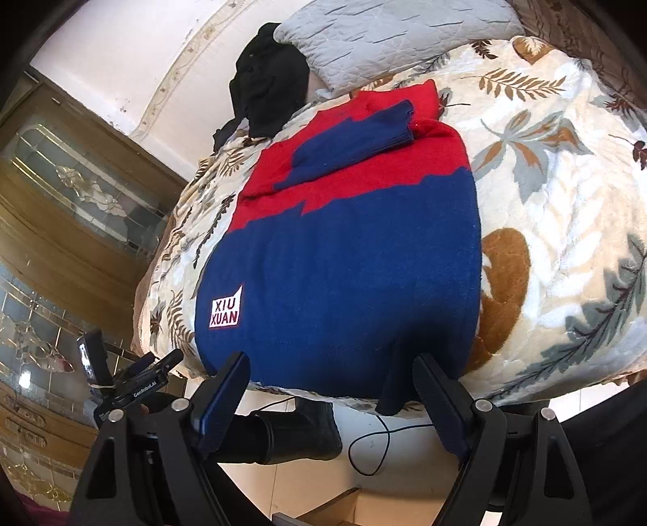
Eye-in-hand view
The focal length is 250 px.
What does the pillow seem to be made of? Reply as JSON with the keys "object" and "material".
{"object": "pillow", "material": "fabric"}
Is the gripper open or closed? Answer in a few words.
It is open.
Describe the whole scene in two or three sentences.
A red and navy garment lies partly folded on a bed with a leaf-patterned cover, with a grey pillow and a black piece of clothing near the far end. Black gripper arms reach in from the bottom of the view, and a brown door or cabinet front with decorated glass panels stands to the left. Below the bed, a black boot and a black cable can be seen on a light tiled floor.
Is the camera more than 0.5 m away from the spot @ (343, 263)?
No
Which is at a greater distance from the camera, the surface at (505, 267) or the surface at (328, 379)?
The surface at (328, 379)
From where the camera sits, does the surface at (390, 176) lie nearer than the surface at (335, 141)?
Yes
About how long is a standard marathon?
A standard marathon is about 42.2 kilometres long.
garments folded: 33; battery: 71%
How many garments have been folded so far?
33 garments have been folded so far.
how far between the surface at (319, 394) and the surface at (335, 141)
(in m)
0.336 m
